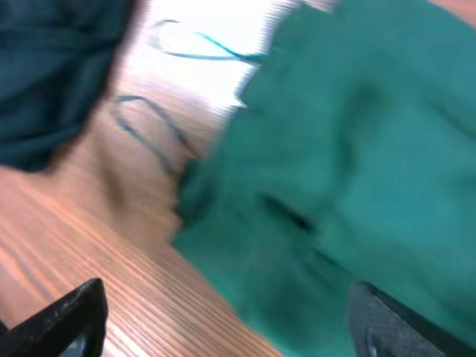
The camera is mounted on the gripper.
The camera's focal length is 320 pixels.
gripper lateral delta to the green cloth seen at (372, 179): 0.08 metres to the right
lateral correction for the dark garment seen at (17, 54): left
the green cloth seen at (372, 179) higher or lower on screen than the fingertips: higher
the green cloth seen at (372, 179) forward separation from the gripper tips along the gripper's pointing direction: 0.10 metres
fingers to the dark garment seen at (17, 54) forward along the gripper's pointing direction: 0.22 metres
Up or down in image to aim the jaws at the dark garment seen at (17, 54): up
